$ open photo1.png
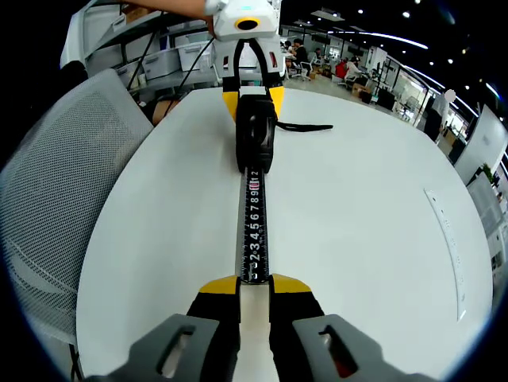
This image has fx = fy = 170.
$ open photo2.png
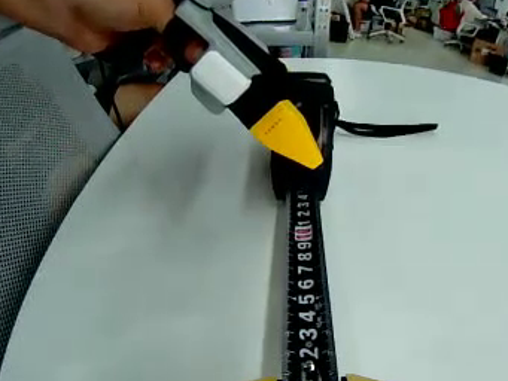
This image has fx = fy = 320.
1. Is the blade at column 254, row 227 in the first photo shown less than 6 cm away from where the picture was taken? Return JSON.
{"answer": false}
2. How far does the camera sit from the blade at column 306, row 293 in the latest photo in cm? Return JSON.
{"answer_cm": 14.1}
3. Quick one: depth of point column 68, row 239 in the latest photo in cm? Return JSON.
{"answer_cm": 23.5}
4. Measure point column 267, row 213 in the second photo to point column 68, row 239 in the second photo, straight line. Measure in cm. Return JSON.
{"answer_cm": 17.3}
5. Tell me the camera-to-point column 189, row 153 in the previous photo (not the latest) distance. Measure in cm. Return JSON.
{"answer_cm": 23.4}
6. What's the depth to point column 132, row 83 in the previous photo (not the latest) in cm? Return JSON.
{"answer_cm": 80.3}
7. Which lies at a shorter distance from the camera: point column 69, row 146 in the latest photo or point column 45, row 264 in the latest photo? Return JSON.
{"answer": "point column 45, row 264 in the latest photo"}
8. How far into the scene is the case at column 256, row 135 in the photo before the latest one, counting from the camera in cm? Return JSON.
{"answer_cm": 17.3}
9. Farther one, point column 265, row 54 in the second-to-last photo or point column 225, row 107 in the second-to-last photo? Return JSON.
{"answer": "point column 225, row 107 in the second-to-last photo"}
